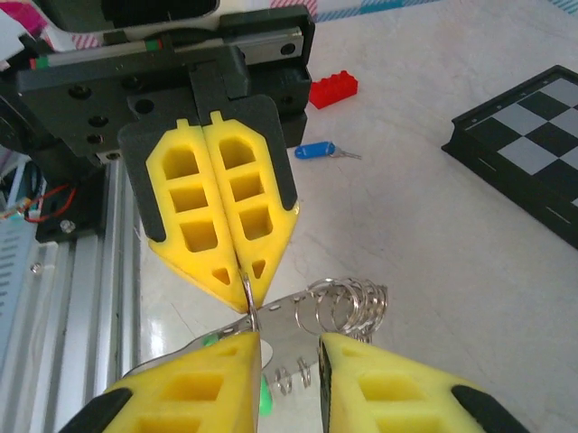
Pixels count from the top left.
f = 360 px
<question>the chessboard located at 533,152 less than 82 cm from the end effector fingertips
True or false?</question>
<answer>true</answer>
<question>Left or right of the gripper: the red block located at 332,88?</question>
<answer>right</answer>
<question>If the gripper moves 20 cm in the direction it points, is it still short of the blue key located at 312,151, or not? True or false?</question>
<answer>true</answer>
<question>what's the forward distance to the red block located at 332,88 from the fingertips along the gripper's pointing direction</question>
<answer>approximately 43.0 cm</answer>
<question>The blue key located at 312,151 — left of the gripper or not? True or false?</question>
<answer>false</answer>
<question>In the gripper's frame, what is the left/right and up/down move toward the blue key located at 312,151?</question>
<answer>3.0 cm right and 4.2 cm down</answer>
